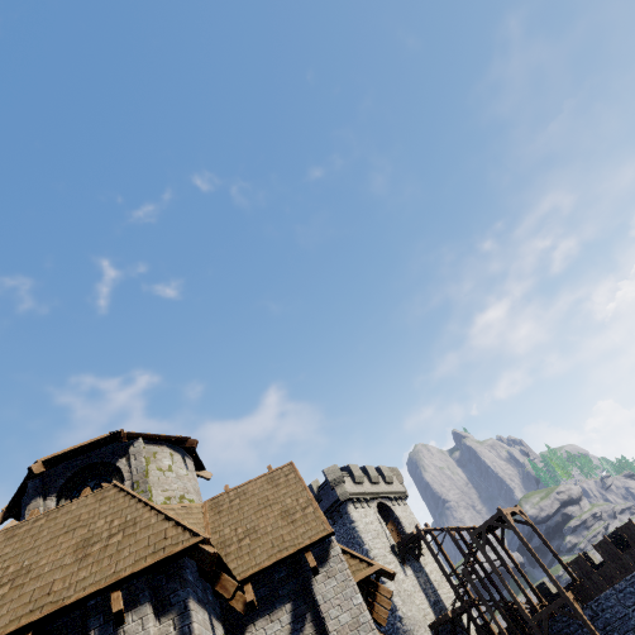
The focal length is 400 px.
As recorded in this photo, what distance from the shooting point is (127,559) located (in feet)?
24.0

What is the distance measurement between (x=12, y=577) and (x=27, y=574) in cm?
35

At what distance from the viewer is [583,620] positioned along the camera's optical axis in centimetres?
2395

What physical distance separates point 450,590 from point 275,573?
33195mm

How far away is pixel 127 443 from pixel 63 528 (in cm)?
470

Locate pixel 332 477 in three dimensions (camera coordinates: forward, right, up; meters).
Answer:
(36.01, 1.34, -14.64)

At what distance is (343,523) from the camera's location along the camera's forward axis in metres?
34.7

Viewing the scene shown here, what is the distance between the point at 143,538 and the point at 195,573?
51.8 inches

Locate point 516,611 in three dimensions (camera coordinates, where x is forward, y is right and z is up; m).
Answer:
(30.42, 15.37, -22.90)

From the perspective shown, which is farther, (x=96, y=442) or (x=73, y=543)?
(x=96, y=442)

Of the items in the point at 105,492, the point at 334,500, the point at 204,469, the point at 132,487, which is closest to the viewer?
the point at 105,492

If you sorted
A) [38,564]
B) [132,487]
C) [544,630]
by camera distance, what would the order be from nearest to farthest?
1. [38,564]
2. [132,487]
3. [544,630]

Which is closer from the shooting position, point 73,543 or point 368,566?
point 73,543

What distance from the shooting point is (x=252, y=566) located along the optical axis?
9.66 m

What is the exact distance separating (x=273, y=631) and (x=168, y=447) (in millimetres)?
7224

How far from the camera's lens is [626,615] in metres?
23.6

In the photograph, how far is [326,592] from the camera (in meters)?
9.31

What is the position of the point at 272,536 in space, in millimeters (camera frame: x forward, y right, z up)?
(10374, -1148, -5750)

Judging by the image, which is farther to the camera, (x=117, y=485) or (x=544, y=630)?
(x=544, y=630)

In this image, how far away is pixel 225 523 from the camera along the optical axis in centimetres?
1145

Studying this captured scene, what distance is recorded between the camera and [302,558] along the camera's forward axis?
9859 mm

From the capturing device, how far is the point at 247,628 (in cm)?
909

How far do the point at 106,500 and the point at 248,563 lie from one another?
3684mm
